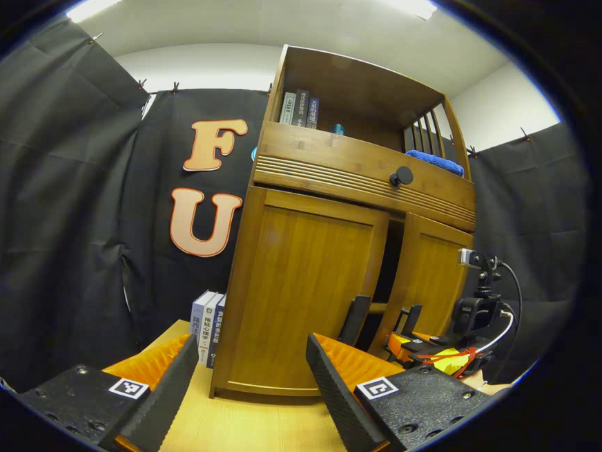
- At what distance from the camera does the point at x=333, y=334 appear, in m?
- ~0.392 meters
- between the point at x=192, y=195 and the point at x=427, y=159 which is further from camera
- the point at x=192, y=195
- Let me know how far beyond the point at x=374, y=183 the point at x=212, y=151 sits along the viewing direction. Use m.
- ~0.447 meters
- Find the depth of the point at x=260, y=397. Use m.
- ~0.371 meters
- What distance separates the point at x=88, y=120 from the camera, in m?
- ~0.458 meters
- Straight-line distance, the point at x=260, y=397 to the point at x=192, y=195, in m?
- ~0.869 meters
